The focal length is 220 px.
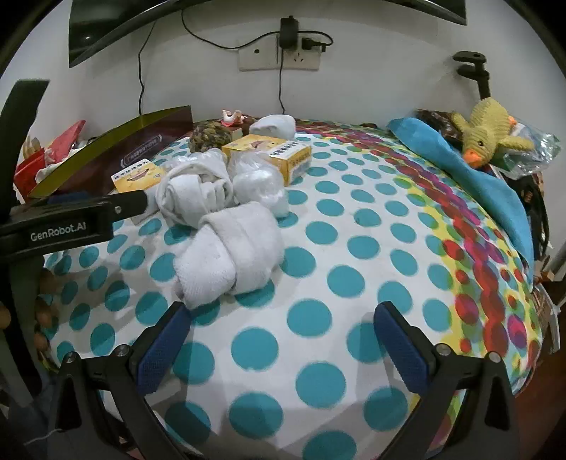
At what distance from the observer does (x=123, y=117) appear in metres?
0.45

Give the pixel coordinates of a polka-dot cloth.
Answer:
(318, 268)

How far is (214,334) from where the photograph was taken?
106 millimetres

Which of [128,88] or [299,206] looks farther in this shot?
[128,88]

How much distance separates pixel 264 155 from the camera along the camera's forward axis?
0.612 ft

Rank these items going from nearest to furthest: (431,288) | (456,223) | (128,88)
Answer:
1. (431,288)
2. (456,223)
3. (128,88)

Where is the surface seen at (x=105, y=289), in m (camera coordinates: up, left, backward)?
(-0.037, 0.132, -0.120)

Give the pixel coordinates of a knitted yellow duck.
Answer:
[485,134]

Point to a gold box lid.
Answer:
(105, 141)

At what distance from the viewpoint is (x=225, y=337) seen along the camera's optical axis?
105 mm

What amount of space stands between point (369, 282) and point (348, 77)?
43.2 centimetres

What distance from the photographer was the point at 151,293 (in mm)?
122

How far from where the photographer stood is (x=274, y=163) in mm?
197

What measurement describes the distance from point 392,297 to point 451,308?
49mm

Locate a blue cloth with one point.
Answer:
(477, 176)

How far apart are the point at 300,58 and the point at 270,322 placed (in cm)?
46.9

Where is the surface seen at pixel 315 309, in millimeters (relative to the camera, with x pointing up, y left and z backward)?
(-39, -19, -118)

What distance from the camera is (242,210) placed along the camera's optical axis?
129 mm

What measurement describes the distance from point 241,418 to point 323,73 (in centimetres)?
51.9

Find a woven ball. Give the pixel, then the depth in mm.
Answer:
[209, 136], 229 mm

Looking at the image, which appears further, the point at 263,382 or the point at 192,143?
the point at 192,143

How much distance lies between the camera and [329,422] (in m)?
0.07
